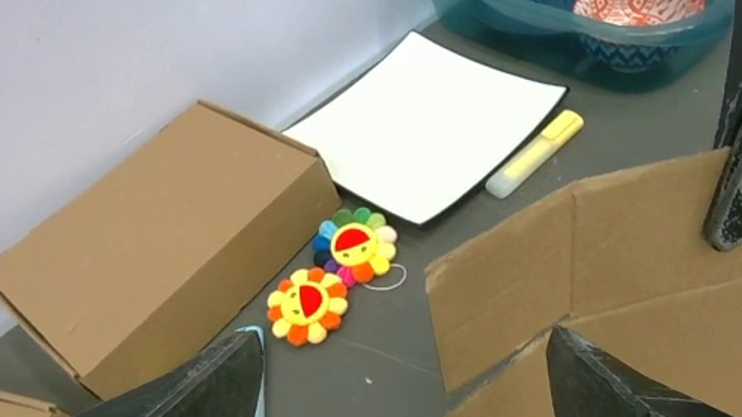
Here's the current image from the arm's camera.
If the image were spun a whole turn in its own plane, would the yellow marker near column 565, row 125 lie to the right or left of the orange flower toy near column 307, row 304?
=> right
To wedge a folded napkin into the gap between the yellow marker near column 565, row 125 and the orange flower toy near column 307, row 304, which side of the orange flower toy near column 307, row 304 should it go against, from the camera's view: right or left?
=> right
